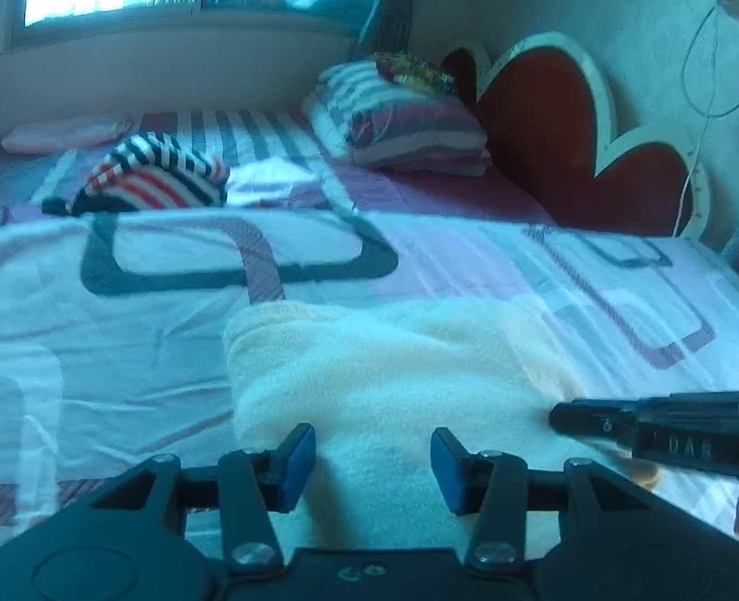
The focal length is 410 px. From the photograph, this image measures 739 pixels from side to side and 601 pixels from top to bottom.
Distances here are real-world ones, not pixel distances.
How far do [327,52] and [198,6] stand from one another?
59.4 centimetres

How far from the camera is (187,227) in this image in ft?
0.99

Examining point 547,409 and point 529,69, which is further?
point 529,69

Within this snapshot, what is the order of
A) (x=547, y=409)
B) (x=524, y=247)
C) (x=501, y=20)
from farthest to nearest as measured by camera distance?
(x=501, y=20)
(x=524, y=247)
(x=547, y=409)

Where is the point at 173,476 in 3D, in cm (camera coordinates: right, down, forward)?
(-4.5, 3.8, 7.8)

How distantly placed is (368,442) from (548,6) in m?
1.72

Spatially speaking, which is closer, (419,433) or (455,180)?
(419,433)

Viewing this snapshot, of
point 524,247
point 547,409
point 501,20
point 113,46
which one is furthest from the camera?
point 501,20

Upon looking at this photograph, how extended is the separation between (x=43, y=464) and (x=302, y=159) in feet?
3.82

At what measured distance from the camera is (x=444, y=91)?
1257 mm

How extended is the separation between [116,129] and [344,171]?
83.9 cm

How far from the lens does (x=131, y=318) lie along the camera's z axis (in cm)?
21.9

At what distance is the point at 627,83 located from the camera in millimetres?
973

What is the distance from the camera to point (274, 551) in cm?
5.8

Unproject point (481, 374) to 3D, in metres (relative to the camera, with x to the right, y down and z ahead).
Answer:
(0.054, 0.035, 0.191)

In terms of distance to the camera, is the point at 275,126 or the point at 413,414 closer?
the point at 413,414

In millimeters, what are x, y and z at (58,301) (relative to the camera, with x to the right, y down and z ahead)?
(-203, -5, 212)

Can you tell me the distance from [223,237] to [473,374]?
216 millimetres

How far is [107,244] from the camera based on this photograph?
10.45 inches

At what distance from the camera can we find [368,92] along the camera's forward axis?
1.23 metres

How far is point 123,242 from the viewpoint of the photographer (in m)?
0.27

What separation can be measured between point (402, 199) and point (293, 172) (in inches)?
11.77

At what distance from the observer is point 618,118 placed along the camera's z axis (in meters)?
1.02
